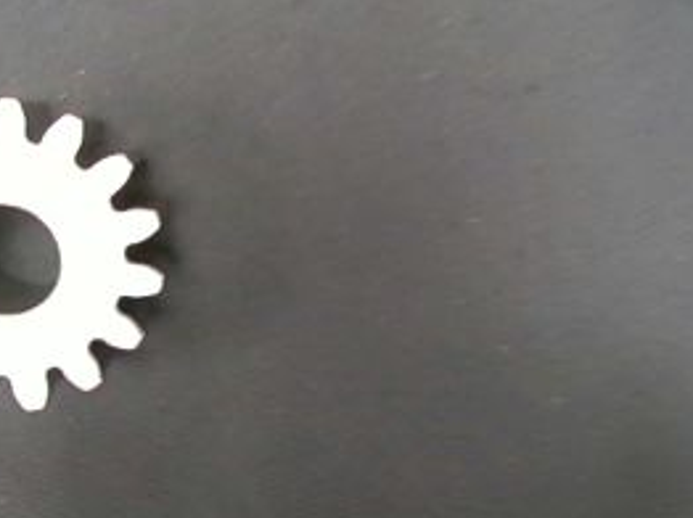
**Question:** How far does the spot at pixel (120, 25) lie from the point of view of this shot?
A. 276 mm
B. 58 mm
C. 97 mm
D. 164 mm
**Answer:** D. 164 mm

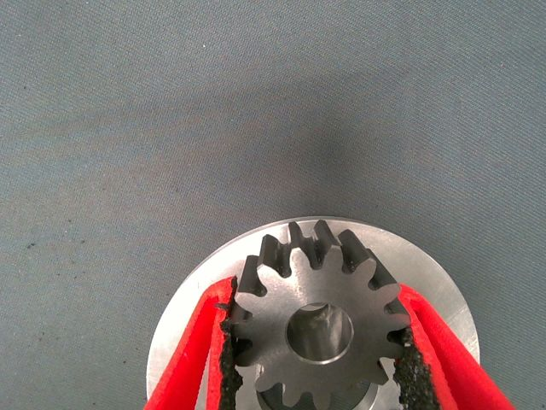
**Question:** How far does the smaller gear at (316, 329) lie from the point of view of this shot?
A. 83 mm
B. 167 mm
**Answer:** A. 83 mm

